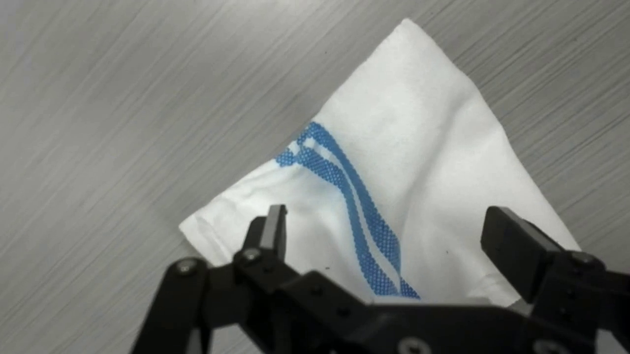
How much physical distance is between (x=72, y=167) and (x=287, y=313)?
0.20 m

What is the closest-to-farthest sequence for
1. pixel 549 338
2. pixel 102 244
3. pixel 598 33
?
pixel 549 338, pixel 598 33, pixel 102 244

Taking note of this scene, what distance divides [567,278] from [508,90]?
0.11 metres

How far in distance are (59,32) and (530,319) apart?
0.822 ft

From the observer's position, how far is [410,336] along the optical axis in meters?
0.07

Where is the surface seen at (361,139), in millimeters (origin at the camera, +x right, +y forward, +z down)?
(23, 185, -20)

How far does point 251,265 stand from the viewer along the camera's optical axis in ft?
0.36

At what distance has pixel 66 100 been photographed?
0.21 meters

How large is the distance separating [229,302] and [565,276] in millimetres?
98

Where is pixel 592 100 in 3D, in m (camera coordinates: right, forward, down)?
(0.134, 0.176, -0.038)

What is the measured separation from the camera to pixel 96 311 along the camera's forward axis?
0.824 feet

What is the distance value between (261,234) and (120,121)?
133 millimetres

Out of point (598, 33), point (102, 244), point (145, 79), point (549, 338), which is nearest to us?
point (549, 338)

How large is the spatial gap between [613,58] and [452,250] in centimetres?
11.8

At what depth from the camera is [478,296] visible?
0.606 ft

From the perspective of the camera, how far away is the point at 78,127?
21.4 centimetres

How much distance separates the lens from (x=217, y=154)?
0.684 ft

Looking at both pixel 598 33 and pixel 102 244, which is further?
pixel 102 244

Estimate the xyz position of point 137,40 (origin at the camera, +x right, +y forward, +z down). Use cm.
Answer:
(-9.7, 19.6, -7.5)

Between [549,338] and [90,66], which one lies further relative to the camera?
[90,66]

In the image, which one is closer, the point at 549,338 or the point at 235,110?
the point at 549,338

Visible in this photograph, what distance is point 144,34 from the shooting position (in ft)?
0.64

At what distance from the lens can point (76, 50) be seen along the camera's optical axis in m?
0.20
